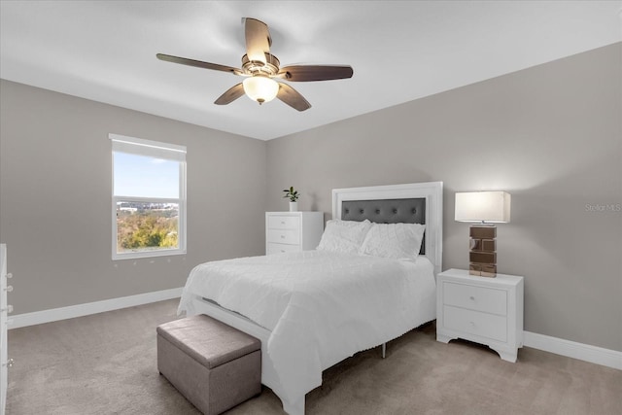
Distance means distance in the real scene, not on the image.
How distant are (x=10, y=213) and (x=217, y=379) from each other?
298 centimetres

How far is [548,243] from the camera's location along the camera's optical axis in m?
2.64

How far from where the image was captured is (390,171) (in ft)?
12.4

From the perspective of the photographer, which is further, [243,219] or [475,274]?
[243,219]

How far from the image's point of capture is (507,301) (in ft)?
8.04

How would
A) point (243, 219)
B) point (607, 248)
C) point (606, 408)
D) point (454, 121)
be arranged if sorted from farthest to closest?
point (243, 219) > point (454, 121) > point (607, 248) > point (606, 408)

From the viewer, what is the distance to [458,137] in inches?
126

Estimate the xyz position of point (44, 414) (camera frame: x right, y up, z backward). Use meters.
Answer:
(-1.53, -1.19, -1.79)

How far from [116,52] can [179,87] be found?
0.72 metres

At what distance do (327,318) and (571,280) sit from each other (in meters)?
2.12

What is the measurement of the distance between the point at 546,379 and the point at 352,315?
1457 millimetres

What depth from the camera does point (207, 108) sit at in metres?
3.85

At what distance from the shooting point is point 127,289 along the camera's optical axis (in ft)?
12.7

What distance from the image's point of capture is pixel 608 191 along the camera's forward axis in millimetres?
2385

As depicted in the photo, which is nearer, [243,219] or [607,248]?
[607,248]

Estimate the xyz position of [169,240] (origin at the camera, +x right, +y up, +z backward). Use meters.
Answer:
(-1.99, -0.46, -4.37)

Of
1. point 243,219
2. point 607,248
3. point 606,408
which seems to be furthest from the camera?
point 243,219

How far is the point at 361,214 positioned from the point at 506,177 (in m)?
1.64

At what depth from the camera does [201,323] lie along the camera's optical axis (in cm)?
223

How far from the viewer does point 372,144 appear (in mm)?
3955

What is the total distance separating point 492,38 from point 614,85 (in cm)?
104

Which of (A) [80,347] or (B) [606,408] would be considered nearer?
(B) [606,408]

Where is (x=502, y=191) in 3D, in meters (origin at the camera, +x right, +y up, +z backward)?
(1.61, 0.13, -2.60)
